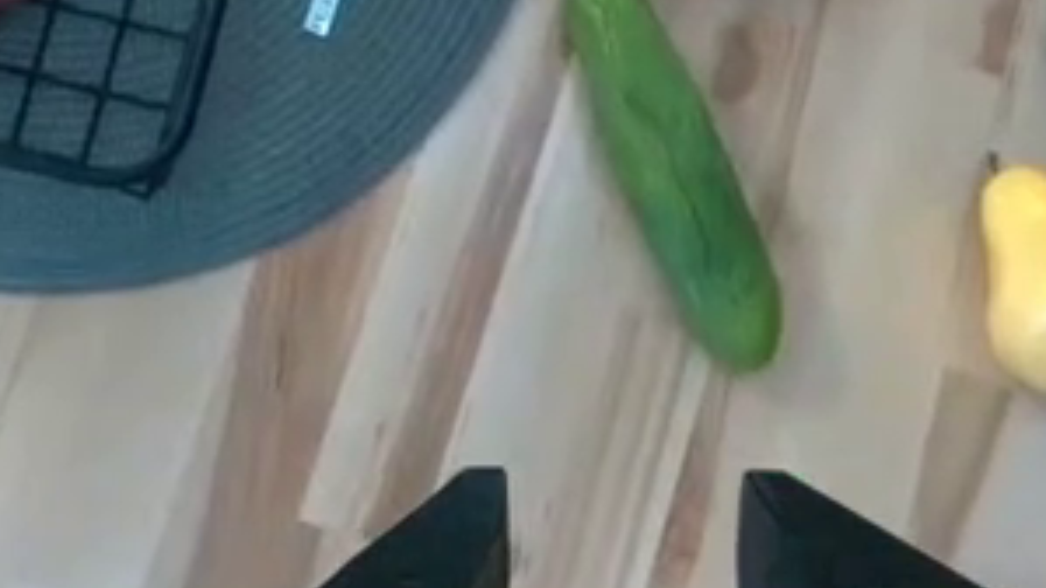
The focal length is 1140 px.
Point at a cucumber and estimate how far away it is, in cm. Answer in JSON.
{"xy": [676, 176], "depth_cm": 40.9}
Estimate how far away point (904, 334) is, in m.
0.452
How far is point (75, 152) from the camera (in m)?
0.411
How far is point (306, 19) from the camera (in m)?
0.429
